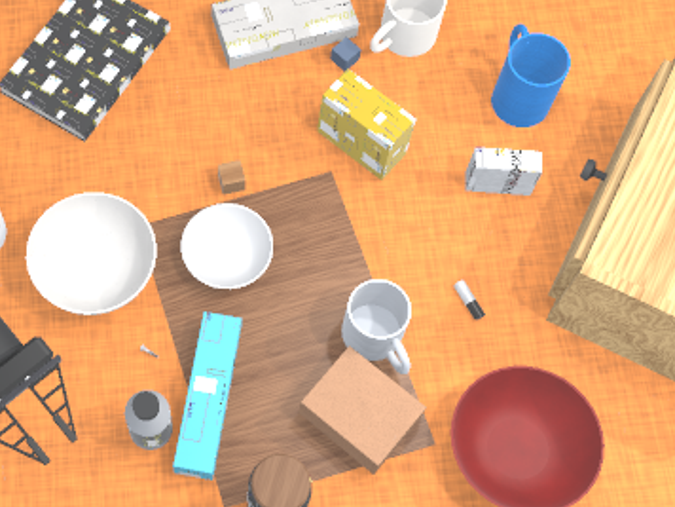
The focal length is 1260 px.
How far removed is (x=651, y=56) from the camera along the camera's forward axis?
1.729 m

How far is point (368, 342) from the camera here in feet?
4.852

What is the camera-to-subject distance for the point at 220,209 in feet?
5.162

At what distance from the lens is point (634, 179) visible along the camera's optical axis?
1.477 metres

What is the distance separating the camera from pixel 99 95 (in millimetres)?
1621

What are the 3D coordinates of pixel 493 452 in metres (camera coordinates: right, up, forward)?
(0.180, -0.232, 1.505)

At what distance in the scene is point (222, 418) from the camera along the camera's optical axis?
145.9 cm

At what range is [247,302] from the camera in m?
1.552

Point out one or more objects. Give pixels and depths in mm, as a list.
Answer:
- box (503,171): 1578 mm
- mug (414,6): 1720 mm
- book (84,57): 1641 mm

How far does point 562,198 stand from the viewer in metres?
1.640
